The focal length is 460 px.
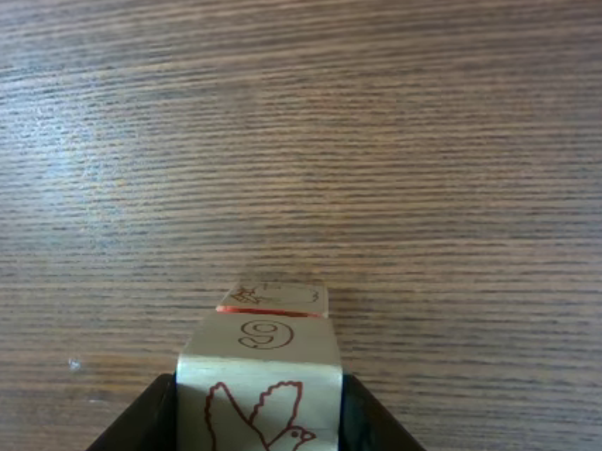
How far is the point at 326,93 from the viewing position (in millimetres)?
141

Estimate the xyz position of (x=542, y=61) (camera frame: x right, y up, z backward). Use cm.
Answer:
(6.8, 4.7, -13.7)

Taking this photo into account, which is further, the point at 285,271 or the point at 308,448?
the point at 285,271

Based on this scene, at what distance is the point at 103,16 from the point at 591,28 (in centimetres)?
14.5

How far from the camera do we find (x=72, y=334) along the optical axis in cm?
15.5

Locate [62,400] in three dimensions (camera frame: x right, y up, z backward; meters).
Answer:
(-0.087, -0.064, -0.158)

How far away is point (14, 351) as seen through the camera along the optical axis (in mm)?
157

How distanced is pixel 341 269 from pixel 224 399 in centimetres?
7.2

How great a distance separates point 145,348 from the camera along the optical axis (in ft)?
0.504

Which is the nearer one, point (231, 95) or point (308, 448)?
point (308, 448)

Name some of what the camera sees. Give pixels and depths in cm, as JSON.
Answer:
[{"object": "bird cube", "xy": [261, 426], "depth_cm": 8.4}, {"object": "tower", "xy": [269, 334], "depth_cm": 9.7}]

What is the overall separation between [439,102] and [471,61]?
0.047 ft

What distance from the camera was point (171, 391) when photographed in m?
0.081

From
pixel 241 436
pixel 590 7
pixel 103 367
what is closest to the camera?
pixel 241 436

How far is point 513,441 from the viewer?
0.151 metres

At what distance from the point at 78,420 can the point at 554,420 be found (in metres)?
0.160

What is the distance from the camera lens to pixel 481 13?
0.136m

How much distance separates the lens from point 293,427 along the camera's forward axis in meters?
0.084
